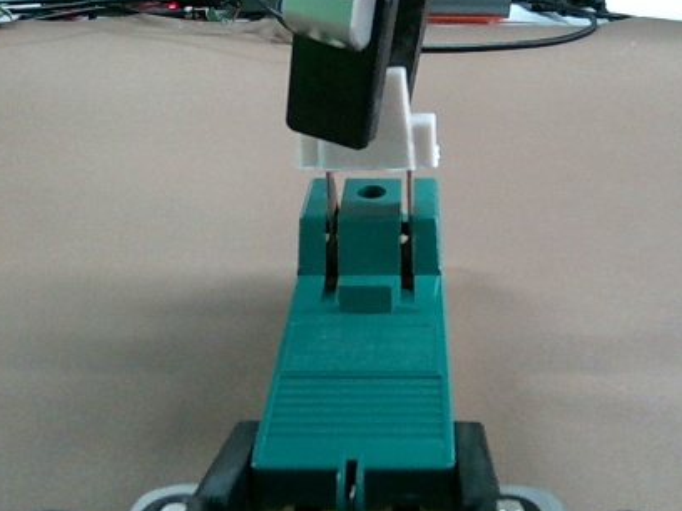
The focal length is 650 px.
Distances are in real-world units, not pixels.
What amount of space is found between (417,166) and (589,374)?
0.271 feet

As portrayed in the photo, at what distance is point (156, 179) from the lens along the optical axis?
1.072ft

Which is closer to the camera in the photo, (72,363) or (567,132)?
(72,363)

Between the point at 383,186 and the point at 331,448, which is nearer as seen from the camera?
the point at 331,448

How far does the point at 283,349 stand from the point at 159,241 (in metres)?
0.128

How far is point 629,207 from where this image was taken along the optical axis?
0.916ft

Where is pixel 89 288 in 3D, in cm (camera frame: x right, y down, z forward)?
(-9.2, 1.2, 25.0)

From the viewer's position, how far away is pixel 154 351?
0.216 meters

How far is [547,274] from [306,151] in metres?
0.106

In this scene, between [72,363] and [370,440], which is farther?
[72,363]

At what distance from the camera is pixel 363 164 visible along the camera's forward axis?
0.617ft

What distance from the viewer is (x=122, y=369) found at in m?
0.210

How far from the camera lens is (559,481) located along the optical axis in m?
0.161

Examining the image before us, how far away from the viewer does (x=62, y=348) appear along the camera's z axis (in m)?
0.221

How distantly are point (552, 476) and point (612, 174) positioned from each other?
0.193 metres

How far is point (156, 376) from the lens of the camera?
0.675 ft

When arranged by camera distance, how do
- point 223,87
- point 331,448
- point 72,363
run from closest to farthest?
1. point 331,448
2. point 72,363
3. point 223,87

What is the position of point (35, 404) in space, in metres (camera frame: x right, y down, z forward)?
(-0.088, 0.043, 0.199)

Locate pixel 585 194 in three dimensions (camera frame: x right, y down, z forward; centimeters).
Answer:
(11.4, -2.8, 29.1)

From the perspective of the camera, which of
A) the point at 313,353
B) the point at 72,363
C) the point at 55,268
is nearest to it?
the point at 313,353

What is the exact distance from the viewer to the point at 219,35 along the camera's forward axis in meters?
0.569

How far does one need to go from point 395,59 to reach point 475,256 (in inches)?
3.86

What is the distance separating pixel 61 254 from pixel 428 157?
0.160 meters
